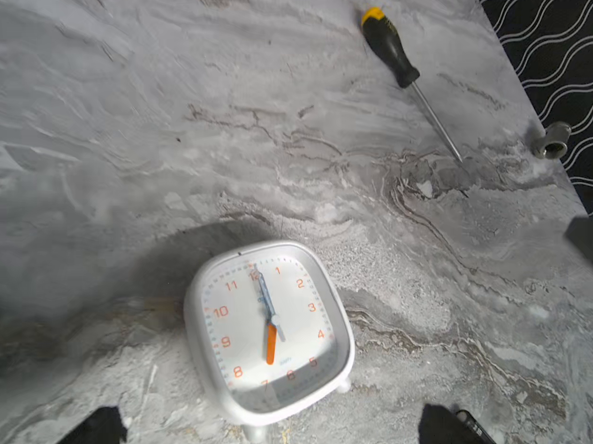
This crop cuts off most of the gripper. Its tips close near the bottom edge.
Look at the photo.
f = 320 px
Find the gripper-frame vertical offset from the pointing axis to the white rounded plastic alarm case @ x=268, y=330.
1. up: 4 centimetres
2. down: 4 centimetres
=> 2. down: 4 centimetres
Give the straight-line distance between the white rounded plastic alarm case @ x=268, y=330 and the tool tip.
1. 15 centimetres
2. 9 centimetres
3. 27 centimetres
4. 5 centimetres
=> 2. 9 centimetres
